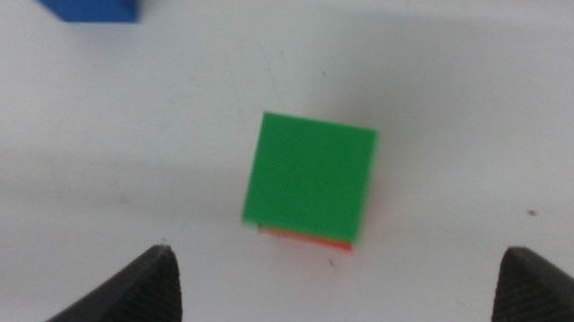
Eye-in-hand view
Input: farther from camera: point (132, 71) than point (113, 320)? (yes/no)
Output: yes
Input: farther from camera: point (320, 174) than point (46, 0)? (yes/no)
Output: no
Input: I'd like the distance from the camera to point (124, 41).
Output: 338 millimetres
